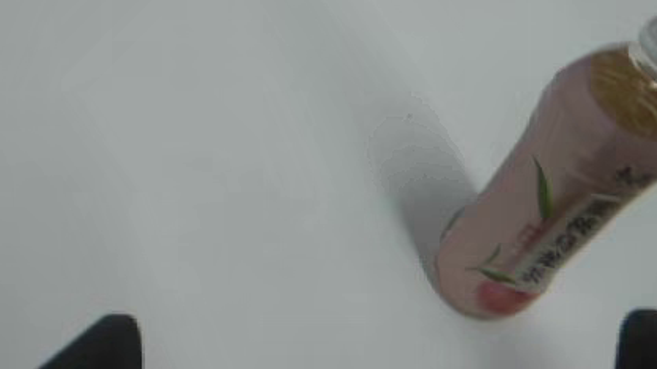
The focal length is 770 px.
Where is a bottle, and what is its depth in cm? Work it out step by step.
Position in the image: (610, 126)
Endpoints: (535, 111), (626, 201)
Apparent size = √((626 - 535)² + (201 - 111)²) = 128 px
Physical size ≈ 5.4 cm
Distance from the camera = focal length · physical size / apparent size = 770 · 5.4 / 128 = 32.5 cm
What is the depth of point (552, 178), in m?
0.337
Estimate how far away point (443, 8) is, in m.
0.588
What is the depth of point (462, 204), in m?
0.481
